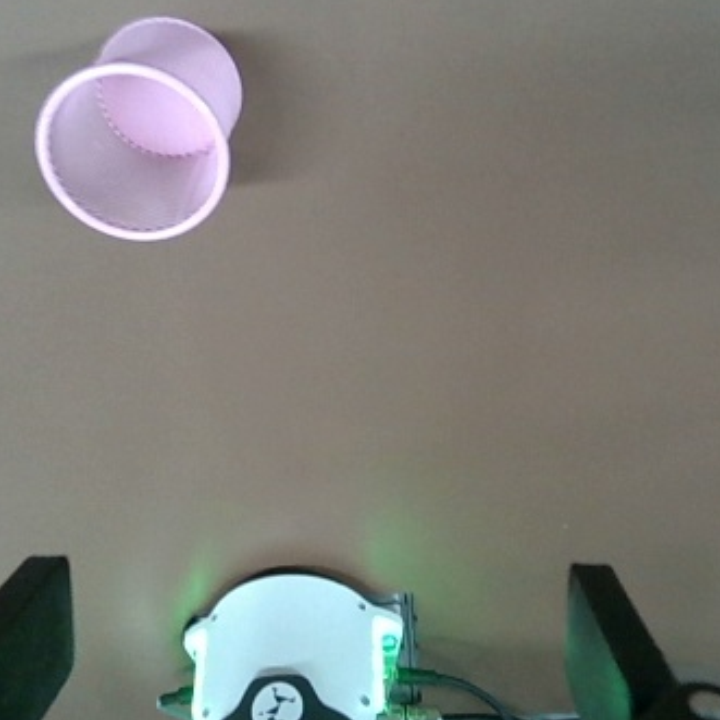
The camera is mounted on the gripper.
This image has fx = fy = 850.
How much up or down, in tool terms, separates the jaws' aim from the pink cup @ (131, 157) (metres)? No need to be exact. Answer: 0.11 up
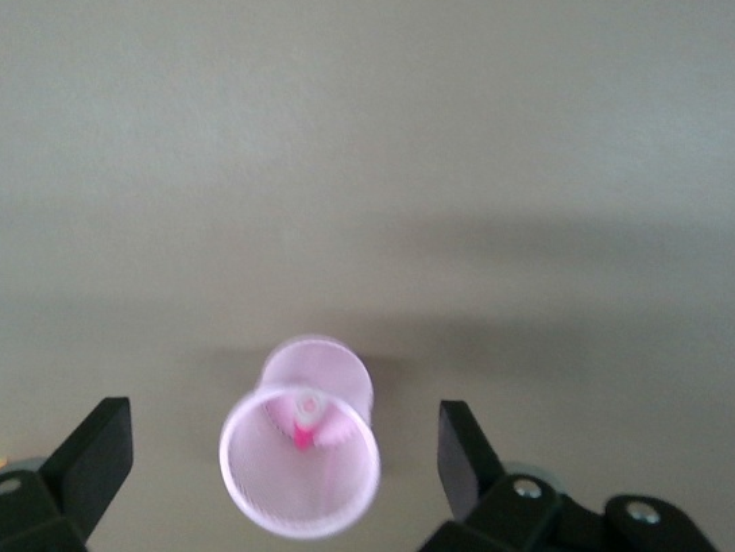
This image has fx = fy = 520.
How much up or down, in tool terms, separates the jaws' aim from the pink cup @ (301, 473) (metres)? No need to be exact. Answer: 0.11 down
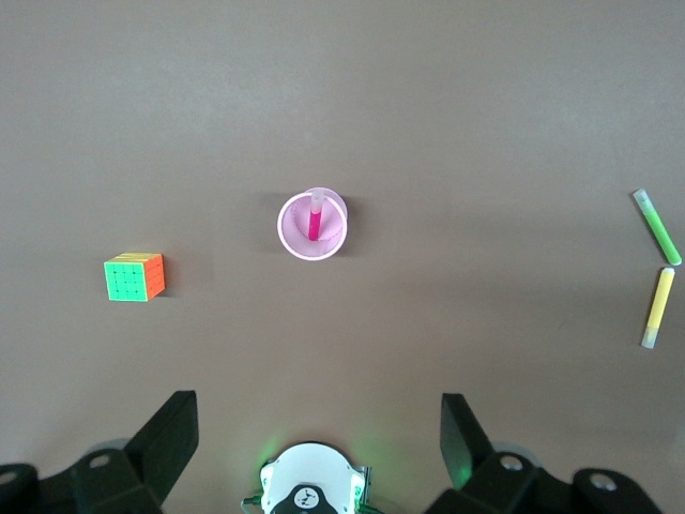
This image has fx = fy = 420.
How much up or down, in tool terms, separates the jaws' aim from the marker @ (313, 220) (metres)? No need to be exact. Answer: 0.08 up
